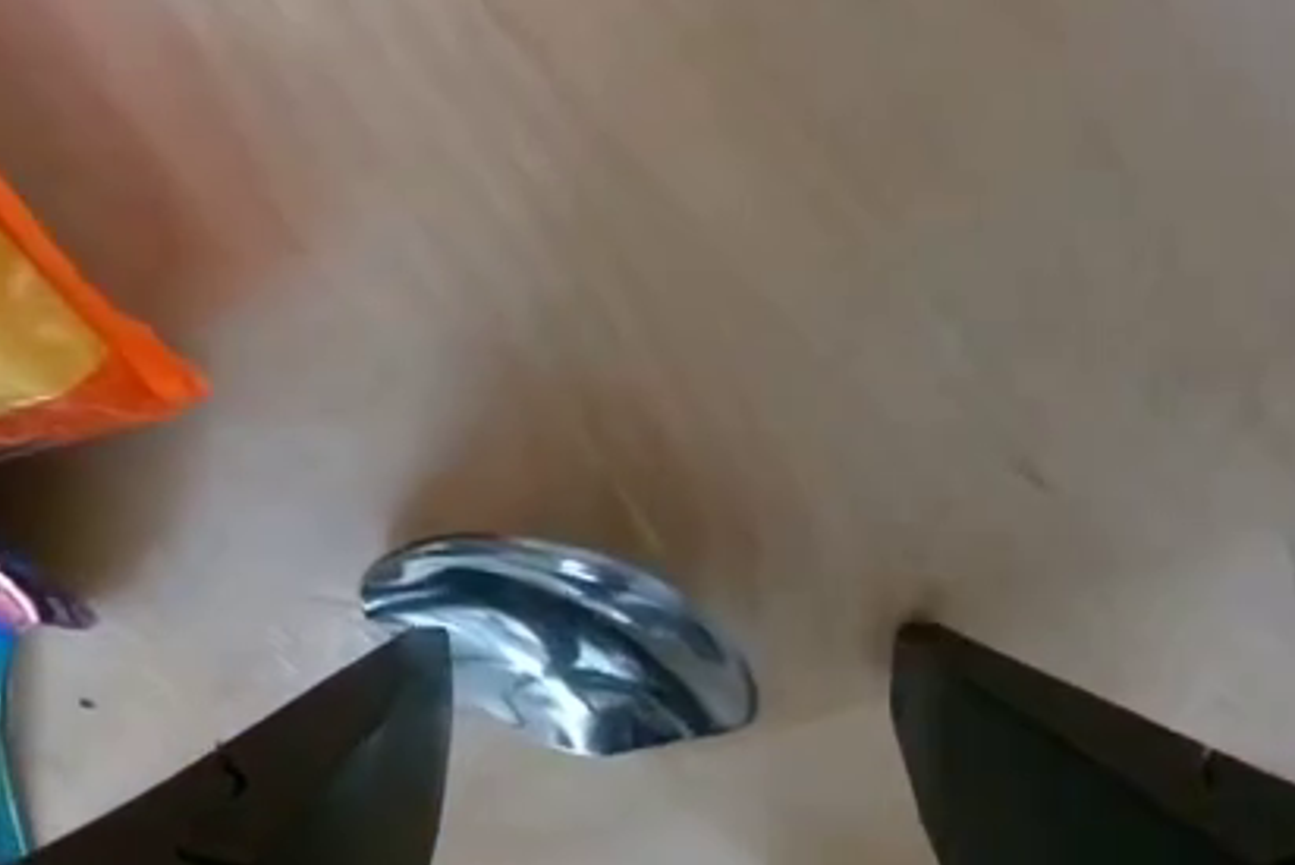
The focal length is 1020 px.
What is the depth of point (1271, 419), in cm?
8.4
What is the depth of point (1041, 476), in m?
0.092
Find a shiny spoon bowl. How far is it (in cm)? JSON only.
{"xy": [598, 662], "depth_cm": 11.2}
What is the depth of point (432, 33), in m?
0.077
